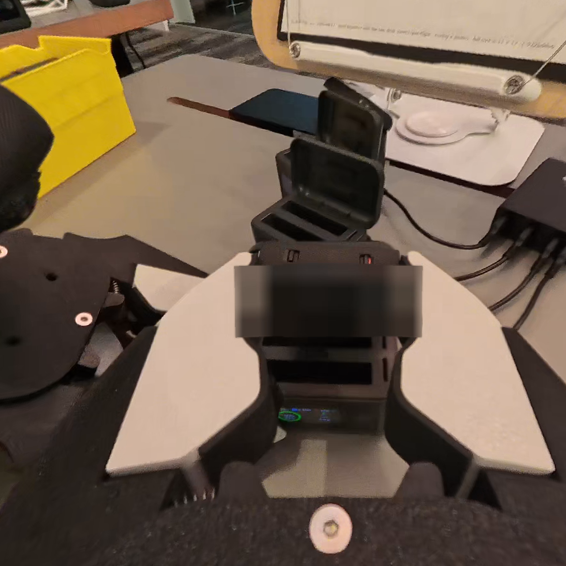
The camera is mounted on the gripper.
What distance separates pixel (185, 291) from pixel (189, 361) (inches)?
4.4
Where along the depth axis is pixel (185, 291), counting from the camera (inches)?
7.6
What's the z-distance of pixel (60, 271) from the camera (inches)?
6.6
depth from camera for pixel (189, 361)
(in inches)
3.3
So how far away from us is pixel (549, 38) in this picture (inches)?
8.4
Please give distance of pixel (60, 271) from pixel (210, 213). (in inches)
7.8
Where along the depth axis is pixel (210, 213), counting from the camera (inches)?
13.9
